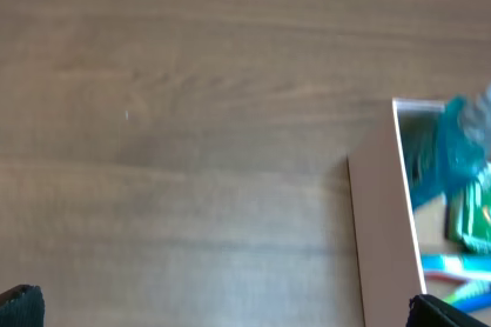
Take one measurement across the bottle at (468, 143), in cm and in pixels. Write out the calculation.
Real size ≈ 5.2 cm
Edge pixels: (446, 107), (484, 168)
Apparent size = √((484 - 446)² + (168 - 107)²) = 72 px
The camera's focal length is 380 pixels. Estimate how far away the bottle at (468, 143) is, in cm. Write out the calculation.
Depth = focal length · real size / apparent size = 380 · 5.2 / 72 = 27.4 cm
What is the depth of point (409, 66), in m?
0.469
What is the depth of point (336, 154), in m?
0.409
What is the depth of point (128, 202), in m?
0.369
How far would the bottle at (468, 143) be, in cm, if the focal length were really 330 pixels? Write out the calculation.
Depth = focal length · real size / apparent size = 330 · 5.2 / 72 = 23.8 cm
